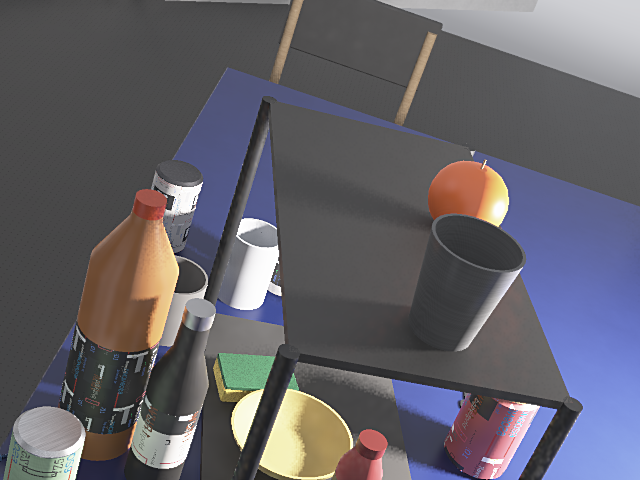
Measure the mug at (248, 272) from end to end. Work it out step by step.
Actual span ≈ 12.3 cm
Edges: (238, 308), (264, 221)
Span in the image = √((264 - 238)² + (308 - 221)²) = 91 px
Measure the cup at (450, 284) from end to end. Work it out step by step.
Actual span ≈ 11.6 cm
Edges: (417, 335), (491, 224)
Span in the image = √((491 - 417)² + (335 - 224)²) = 133 px
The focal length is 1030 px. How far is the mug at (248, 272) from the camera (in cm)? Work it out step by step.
Depth = focal length × actual span / span in the image = 1030 × 12.3 / 91 = 139.2 cm
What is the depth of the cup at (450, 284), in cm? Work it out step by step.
Depth = focal length × actual span / span in the image = 1030 × 11.6 / 133 = 89.8 cm
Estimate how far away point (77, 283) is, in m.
2.803
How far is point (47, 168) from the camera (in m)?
3.236
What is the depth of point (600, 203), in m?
2.047
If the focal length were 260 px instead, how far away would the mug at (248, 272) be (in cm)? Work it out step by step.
Depth = focal length × actual span / span in the image = 260 × 12.3 / 91 = 35.1 cm
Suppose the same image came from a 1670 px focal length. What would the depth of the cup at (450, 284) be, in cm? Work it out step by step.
Depth = focal length × actual span / span in the image = 1670 × 11.6 / 133 = 145.7 cm
